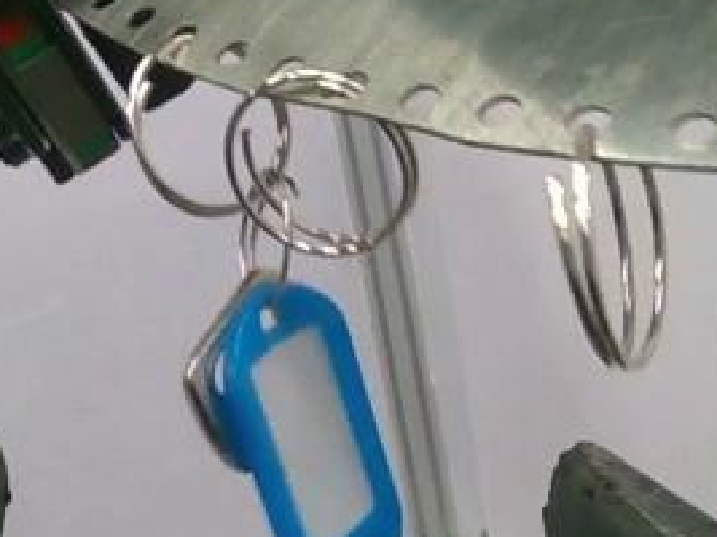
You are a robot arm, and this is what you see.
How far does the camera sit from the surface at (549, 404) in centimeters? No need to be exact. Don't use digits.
eighty-nine centimetres
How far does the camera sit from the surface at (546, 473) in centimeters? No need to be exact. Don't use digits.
ninety-one centimetres
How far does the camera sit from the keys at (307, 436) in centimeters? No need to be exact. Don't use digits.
fifteen centimetres
